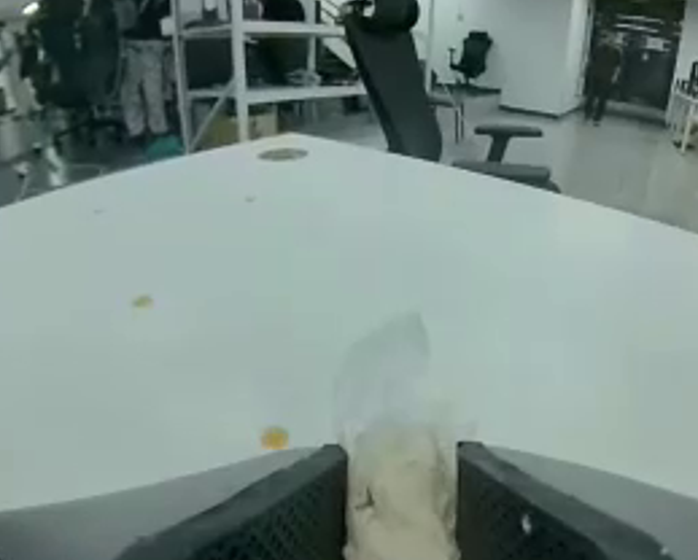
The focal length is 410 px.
point (273, 310) depth estimate	20.0cm.
the crumpled tissue at (394, 523) depth estimate	10.3cm.
point (610, 440) depth estimate	12.4cm.
point (607, 195) depth estimate	268.3cm.
point (163, 41) depth estimate	234.4cm.
point (629, 179) depth estimate	304.6cm.
lens-to-point (20, 251) distance	25.9cm.
distance from camera to point (634, 424)	12.8cm.
